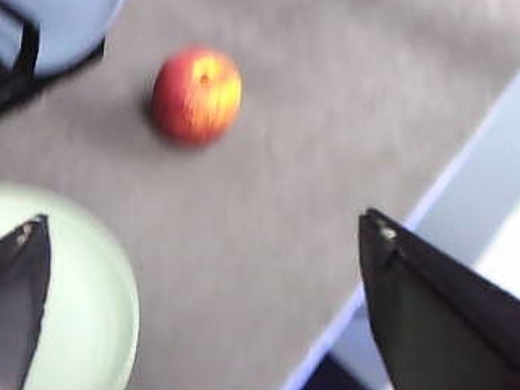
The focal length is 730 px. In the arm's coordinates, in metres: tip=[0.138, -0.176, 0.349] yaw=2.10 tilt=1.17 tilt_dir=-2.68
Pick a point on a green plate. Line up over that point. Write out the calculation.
Green plate: pixel (83, 300)
Where the gripper would land: below the image
Error right in the image ≈ -0.032 m
Error up in the image ≈ 0.176 m
Image right, in the arm's axes = (cos(yaw), sin(yaw)) = (cos(2.10), sin(2.10)) = (-0.505, 0.863)
Image up, in the arm's axes = (-sin(yaw), cos(yaw)) = (-0.863, -0.505)
Move = error right × image right + error up × image up = -0.032 × (-0.505, 0.863) + 0.176 × (-0.863, -0.505) = (-0.136, -0.116) m
Goal = tip + move = (0.138, -0.176) + (-0.136, -0.116) = (0.002, -0.292) m
Length of the move = √((-0.136)² + (-0.116)²) = 0.179 m
Lined up before the move (within 0.02 m)? 0.179 ≥ 0.02, so no
